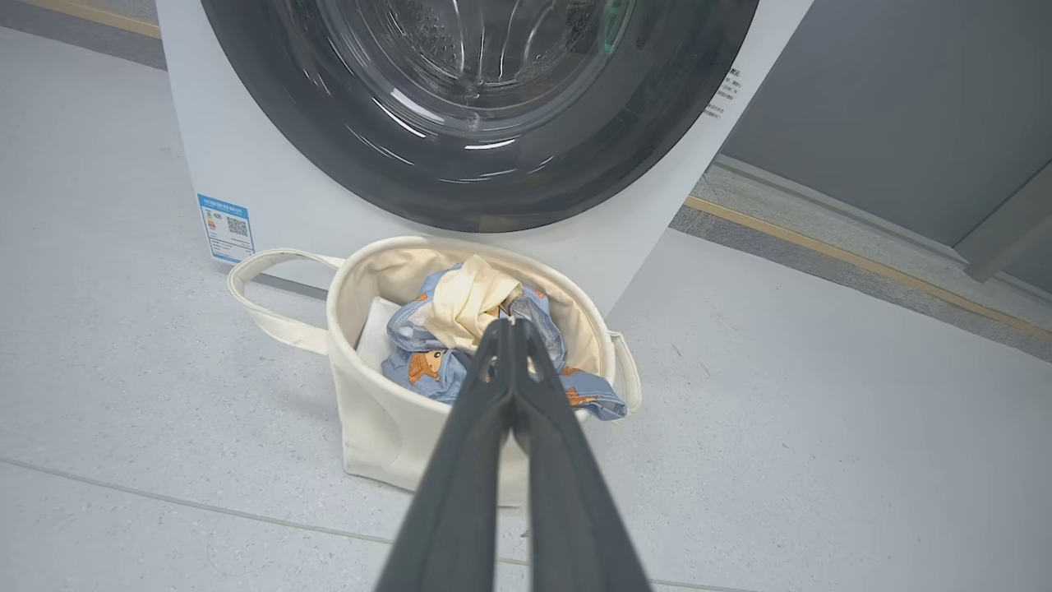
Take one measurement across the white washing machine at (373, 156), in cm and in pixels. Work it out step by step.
Physical size ≈ 63.0 cm
Edges: (187, 156), (713, 156)
Size in pixels = 713 - 187 = 526 px
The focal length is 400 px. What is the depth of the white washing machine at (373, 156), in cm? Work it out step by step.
Depth = focal length × physical size / size in pixels = 400 × 63.0 / 526 = 47.9 cm
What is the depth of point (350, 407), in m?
0.392
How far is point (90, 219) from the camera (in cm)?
62.1
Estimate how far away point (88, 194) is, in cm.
65.7
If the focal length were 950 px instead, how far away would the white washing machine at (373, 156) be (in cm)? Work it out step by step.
Depth = focal length × physical size / size in pixels = 950 × 63.0 / 526 = 113.8 cm
